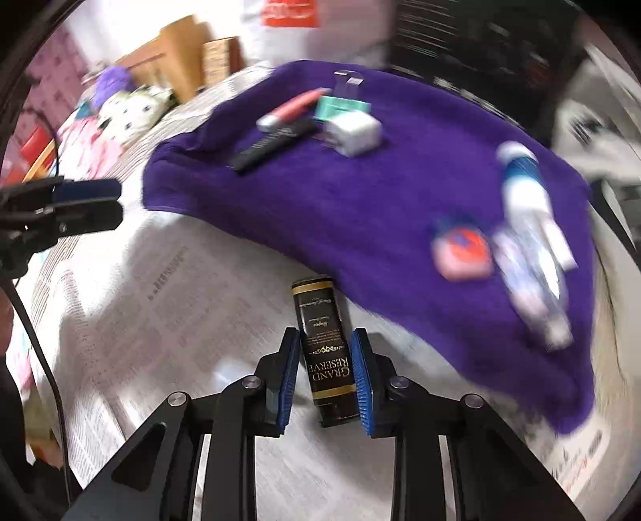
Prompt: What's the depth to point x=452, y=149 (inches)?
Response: 6.9

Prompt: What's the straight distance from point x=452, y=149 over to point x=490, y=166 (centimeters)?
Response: 3.8

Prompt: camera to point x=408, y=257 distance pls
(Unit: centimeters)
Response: 13.8

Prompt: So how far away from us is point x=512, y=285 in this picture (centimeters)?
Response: 11.9

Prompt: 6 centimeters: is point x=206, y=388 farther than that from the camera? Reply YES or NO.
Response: YES

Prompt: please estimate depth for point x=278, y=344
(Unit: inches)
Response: 5.0

